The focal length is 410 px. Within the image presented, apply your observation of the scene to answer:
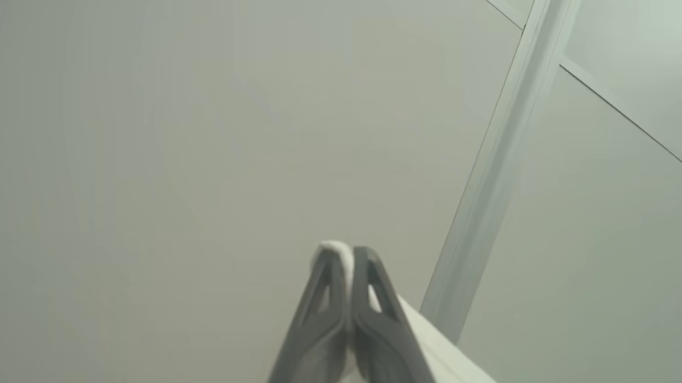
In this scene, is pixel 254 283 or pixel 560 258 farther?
pixel 560 258

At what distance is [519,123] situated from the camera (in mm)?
486

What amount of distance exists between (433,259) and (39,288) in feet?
1.238

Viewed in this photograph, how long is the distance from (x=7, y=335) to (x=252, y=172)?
0.239 meters

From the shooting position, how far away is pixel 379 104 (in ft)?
1.430

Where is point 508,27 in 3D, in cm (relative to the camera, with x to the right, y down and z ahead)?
(19.1, -18.7, 48.0)

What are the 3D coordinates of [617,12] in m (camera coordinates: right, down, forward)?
(0.361, -0.234, 0.540)

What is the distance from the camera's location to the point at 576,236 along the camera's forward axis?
1.732ft

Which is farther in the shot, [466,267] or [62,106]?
[466,267]

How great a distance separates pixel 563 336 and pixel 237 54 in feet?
1.725

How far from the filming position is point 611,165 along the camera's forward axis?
55.1 centimetres

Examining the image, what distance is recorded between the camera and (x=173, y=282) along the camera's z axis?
371 millimetres

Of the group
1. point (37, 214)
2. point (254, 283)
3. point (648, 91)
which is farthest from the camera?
point (648, 91)

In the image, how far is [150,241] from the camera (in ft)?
1.195

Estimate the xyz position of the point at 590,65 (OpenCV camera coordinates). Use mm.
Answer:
(315, -160, 524)

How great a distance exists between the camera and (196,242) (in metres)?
0.379

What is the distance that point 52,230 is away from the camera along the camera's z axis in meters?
0.335

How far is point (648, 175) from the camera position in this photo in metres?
0.584

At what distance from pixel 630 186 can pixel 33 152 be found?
697 mm

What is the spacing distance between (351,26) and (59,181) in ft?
0.963

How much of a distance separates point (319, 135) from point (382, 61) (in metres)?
0.101

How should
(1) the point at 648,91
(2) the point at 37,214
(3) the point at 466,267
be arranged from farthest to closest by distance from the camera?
1. (1) the point at 648,91
2. (3) the point at 466,267
3. (2) the point at 37,214

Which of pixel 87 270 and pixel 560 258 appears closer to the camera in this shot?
pixel 87 270
